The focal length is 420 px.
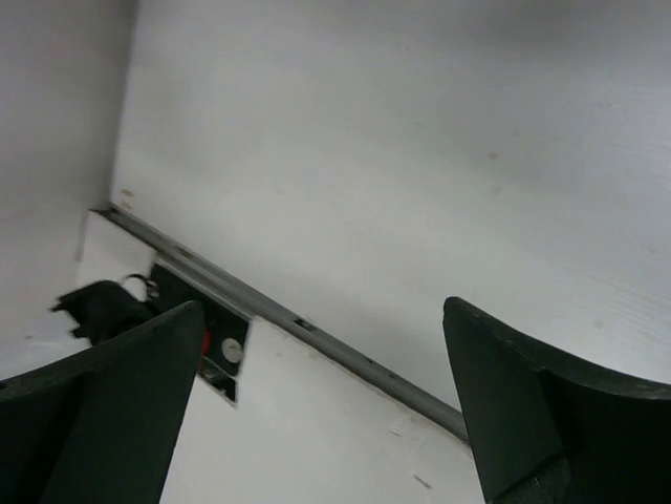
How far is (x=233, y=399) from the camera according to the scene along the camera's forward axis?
50.9 centimetres

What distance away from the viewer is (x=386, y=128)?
1.205 ft

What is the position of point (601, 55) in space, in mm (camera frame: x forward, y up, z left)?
(277, 135, -178)

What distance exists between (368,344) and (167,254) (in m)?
0.323

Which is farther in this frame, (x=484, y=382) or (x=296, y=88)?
(x=296, y=88)

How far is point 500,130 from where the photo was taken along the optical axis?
315 mm

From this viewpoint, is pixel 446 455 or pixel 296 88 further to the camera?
pixel 296 88

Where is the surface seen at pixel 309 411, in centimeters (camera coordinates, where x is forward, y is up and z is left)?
(44.0, -16.6, 3.0)

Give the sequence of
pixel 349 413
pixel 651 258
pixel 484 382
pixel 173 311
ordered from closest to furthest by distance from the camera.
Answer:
pixel 484 382
pixel 173 311
pixel 651 258
pixel 349 413

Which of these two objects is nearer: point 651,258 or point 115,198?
point 651,258

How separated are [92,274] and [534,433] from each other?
735 mm

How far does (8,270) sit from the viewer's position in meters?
0.607

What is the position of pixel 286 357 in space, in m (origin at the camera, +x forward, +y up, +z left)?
(0.453, -0.112, 0.055)

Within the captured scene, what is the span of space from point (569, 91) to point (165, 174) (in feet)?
1.557

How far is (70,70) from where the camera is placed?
22.45 inches

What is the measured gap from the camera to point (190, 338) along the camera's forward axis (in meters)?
0.134

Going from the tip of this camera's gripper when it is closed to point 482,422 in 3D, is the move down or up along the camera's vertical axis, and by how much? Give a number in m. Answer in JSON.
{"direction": "down", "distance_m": 0.025}

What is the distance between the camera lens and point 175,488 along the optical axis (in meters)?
0.591

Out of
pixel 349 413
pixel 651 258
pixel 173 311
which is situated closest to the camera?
pixel 173 311

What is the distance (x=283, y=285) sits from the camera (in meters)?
0.449

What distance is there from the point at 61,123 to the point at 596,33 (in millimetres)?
649

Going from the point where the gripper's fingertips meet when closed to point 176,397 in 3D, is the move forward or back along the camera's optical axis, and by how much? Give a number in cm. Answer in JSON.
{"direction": "back", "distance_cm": 2.6}

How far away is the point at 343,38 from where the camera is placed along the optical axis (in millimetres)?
386

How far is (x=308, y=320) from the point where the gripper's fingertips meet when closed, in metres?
0.289

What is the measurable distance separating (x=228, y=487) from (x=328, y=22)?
55.0cm

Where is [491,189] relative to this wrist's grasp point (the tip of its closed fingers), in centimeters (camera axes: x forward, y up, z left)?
(17.3, 7.0, -12.5)

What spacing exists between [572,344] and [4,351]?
2.564 feet
